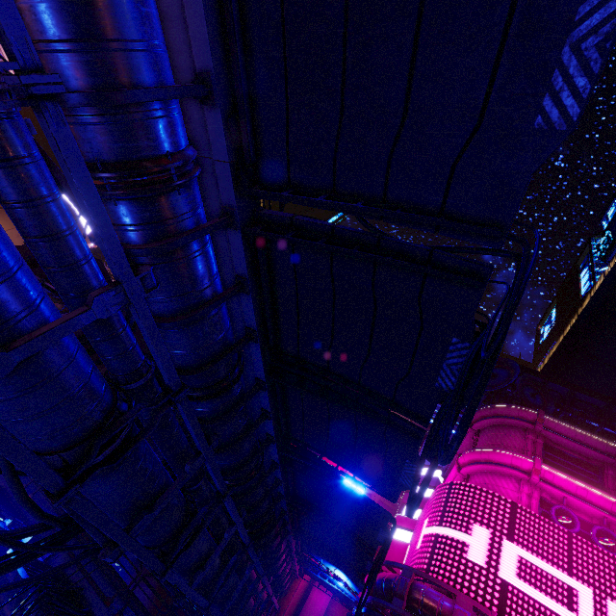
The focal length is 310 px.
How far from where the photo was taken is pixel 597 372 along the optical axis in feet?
167

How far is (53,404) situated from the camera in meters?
4.43

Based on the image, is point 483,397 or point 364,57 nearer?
point 364,57

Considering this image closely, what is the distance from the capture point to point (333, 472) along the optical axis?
10.7 meters

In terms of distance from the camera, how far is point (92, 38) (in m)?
3.49

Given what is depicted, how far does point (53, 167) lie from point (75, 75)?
1420 mm

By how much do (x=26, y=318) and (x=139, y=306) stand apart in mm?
1291

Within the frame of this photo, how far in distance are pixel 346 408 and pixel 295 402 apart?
2218 mm

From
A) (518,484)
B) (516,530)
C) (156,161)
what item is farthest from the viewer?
(518,484)

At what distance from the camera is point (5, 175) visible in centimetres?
381

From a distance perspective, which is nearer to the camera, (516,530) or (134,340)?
(134,340)

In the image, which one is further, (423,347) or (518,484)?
(518,484)

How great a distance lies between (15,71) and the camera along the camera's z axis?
2973 mm

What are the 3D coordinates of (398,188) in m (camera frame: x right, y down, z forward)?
(1.30, -1.72, 4.41)

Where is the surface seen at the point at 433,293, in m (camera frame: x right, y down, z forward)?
(2.03, -0.24, 4.97)

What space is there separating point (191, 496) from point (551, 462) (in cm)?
2687

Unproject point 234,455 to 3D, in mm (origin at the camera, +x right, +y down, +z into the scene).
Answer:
(-2290, 4595, 9578)

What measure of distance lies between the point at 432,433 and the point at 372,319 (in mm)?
2225

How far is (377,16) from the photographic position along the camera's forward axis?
352cm

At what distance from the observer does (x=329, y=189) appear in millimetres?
5012

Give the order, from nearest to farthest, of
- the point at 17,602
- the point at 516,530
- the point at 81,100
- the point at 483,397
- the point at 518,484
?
1. the point at 81,100
2. the point at 17,602
3. the point at 516,530
4. the point at 518,484
5. the point at 483,397

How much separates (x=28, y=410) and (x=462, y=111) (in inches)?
267

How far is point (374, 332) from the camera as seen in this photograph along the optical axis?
20.3 ft
